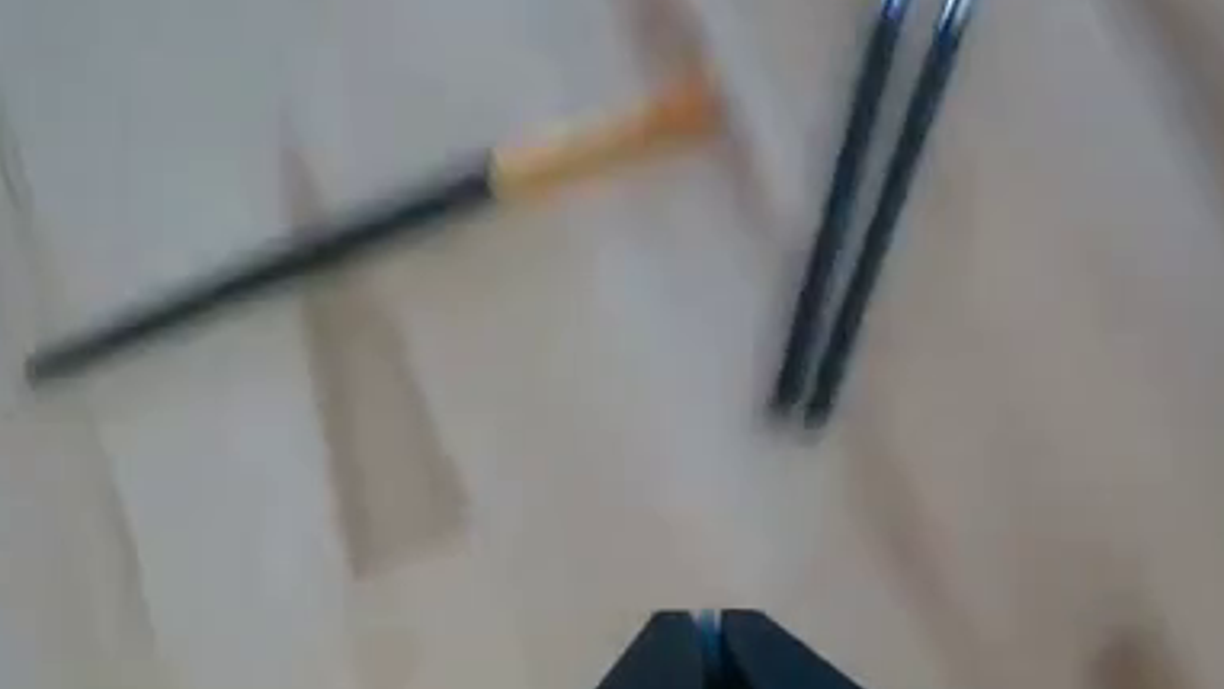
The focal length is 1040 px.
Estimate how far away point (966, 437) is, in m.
0.22
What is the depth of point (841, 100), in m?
0.24
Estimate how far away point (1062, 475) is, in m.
0.22
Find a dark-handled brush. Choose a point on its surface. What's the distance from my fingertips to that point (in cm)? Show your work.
Where the fingertips would meet: pixel (720, 643), depth ≈ 10.9 cm
Dark-handled brush: pixel (523, 168), depth ≈ 24.9 cm
Ahead = object depth - fingertip depth = 24.9 - 10.9 = 14.0 cm
Right of the fingertips ≈ -3.4 cm
Down from the fingertips ≈ -9.0 cm
Total distance = √(ahead² + right² + down²) = √(14.0² + (-3.4)² + (-9.0)²) = 17.0 cm
